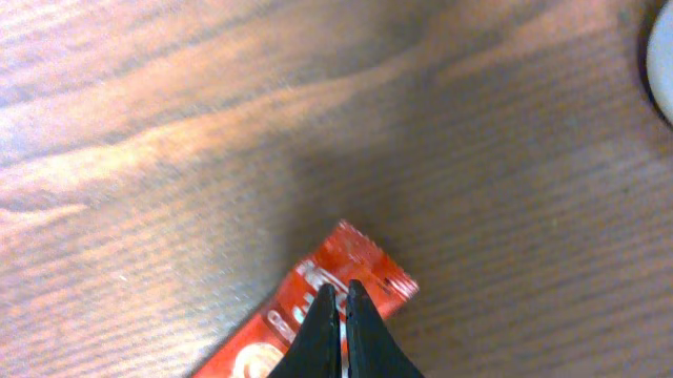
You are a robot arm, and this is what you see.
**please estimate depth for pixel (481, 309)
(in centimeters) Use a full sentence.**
The range from the camera to pixel (481, 309) is 10.7 cm.

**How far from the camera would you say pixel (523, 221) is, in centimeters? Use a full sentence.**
Looking through the camera, pixel (523, 221) is about 10.9 cm away.

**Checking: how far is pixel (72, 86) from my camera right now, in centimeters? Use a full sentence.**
From the lens, pixel (72, 86) is about 13.4 cm away.

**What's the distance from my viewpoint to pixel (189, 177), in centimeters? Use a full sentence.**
The distance from the camera to pixel (189, 177) is 12.4 cm.

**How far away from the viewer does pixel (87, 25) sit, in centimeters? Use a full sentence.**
From the lens, pixel (87, 25) is about 13.7 cm away.

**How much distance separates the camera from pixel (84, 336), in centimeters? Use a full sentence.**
The camera is separated from pixel (84, 336) by 12.1 cm.

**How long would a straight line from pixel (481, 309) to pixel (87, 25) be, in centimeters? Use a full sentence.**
The distance separating pixel (481, 309) and pixel (87, 25) is roughly 18.2 cm.

